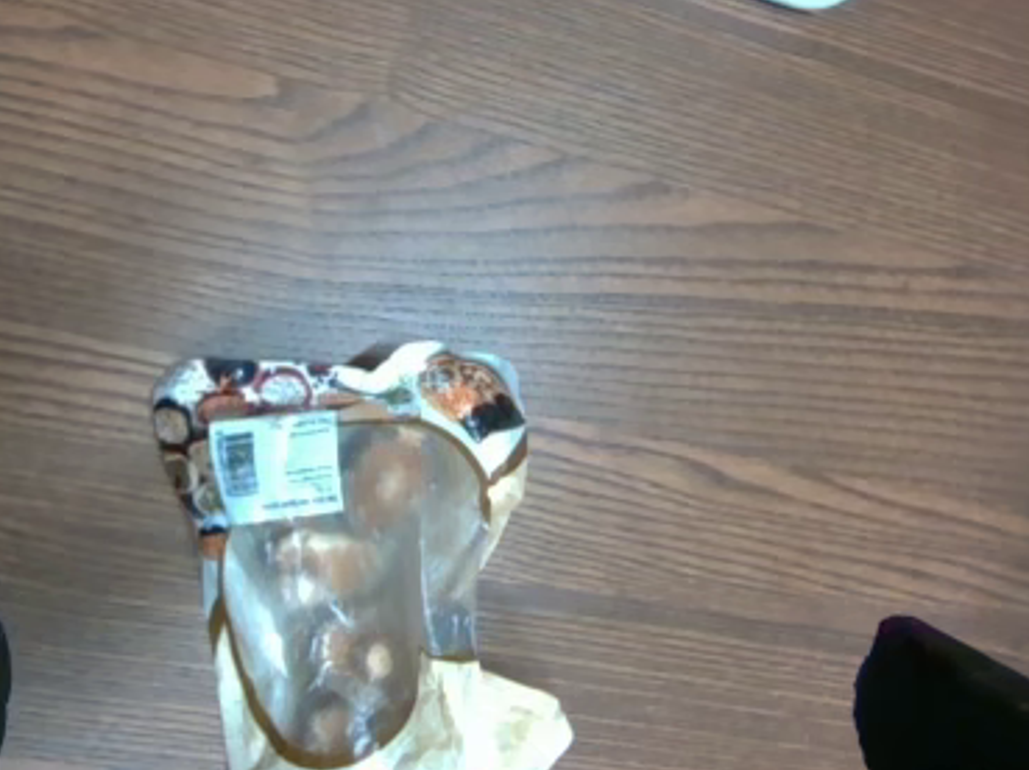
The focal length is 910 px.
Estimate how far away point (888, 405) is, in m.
0.448
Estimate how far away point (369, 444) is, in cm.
38.0
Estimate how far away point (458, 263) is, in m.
0.396
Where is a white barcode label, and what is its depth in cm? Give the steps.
Location: (274, 453)
Edge pixels: (215, 475), (337, 463)
Apparent size = √((337 − 215)² + (475 − 463)²) = 123 px
Real size ≈ 4.7 cm
Distance = focal length × real size ÷ apparent size = 910 × 4.7 ÷ 123 = 34.8 cm
